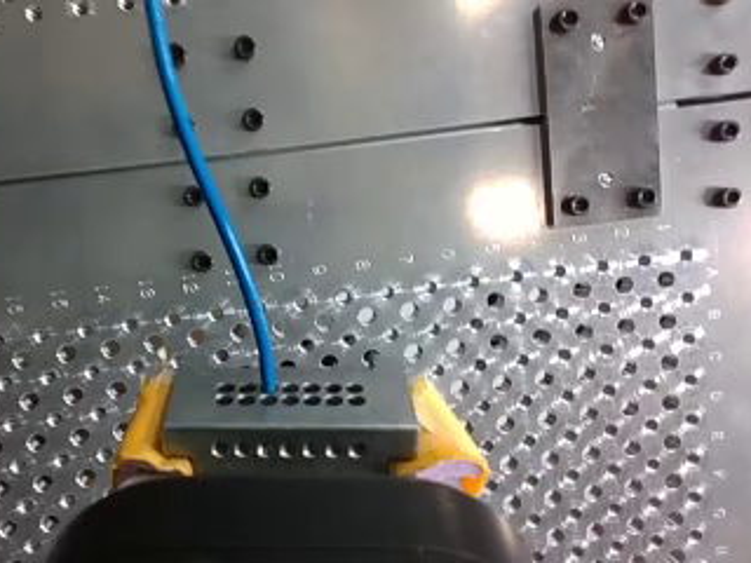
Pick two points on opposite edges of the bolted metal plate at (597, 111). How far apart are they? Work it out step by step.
Physical size ≈ 5.0 cm
Edge pixels: (543, 114), (656, 108)
Apparent size = √((656 − 543)² + (114 − 108)²) = 113 px
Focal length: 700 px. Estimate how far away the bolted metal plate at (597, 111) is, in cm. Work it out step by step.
Distance = focal length × physical size / apparent size = 700 × 5.0 / 113 = 31.0 cm
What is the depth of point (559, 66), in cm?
31.2
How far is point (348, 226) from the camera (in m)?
0.323
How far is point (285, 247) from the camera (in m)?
0.323
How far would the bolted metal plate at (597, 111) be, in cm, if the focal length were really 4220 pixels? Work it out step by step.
Distance = focal length × physical size / apparent size = 4220 × 5.0 / 113 = 186.7 cm
